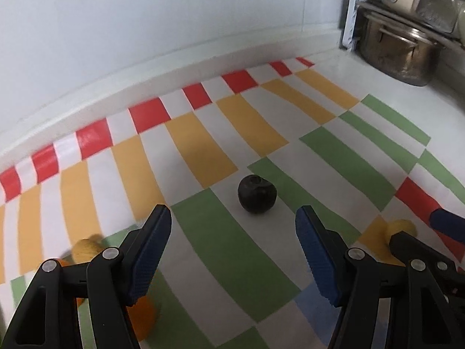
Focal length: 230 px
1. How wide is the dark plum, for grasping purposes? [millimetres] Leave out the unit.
31
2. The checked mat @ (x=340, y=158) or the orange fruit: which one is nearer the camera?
orange fruit
